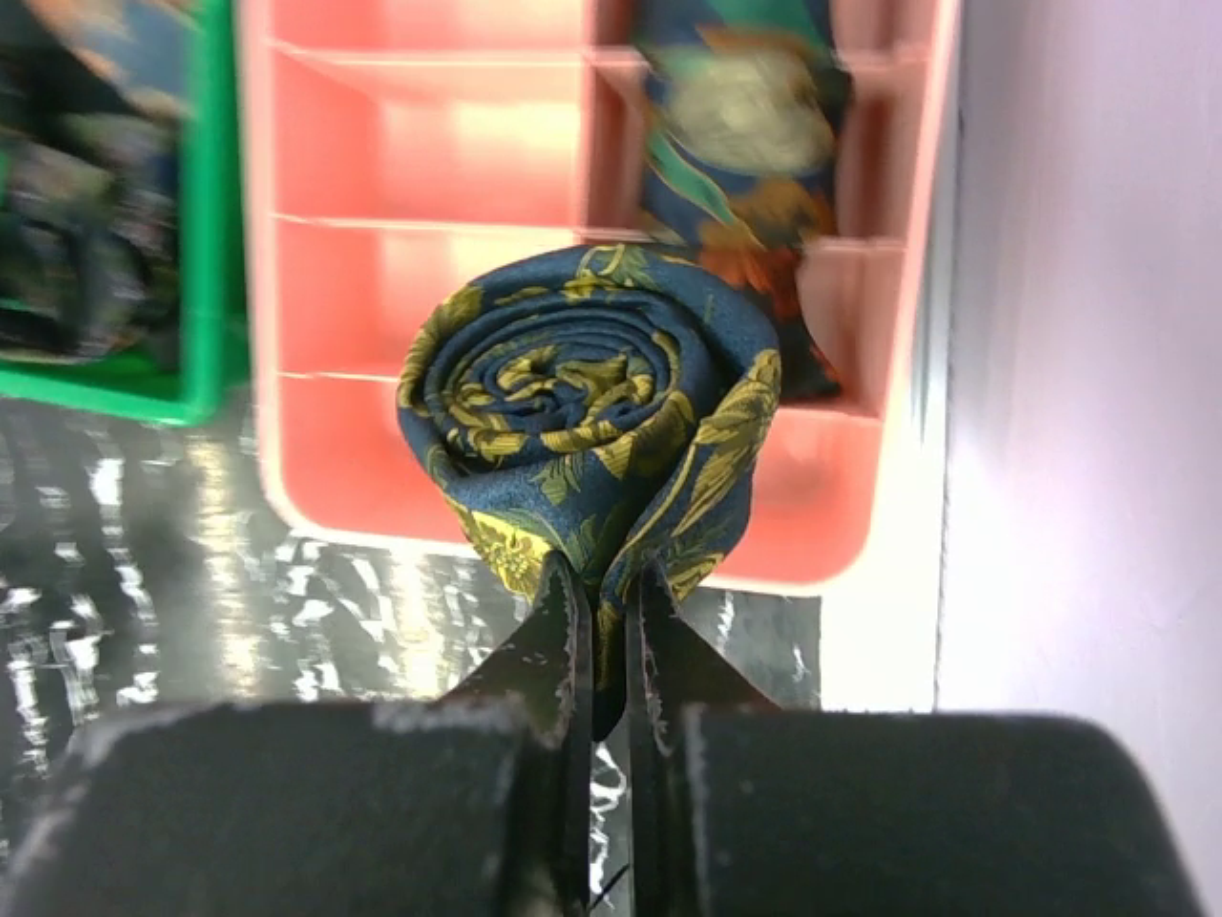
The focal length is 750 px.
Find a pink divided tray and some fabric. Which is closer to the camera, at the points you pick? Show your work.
Pink divided tray: at (434, 142), depth ≈ 34.0 cm
Fabric: at (592, 390), depth ≈ 14.1 cm
Comparison: 14.1 < 34.0
Answer: fabric
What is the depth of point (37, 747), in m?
0.460
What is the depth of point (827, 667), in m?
0.366
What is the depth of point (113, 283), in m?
0.317
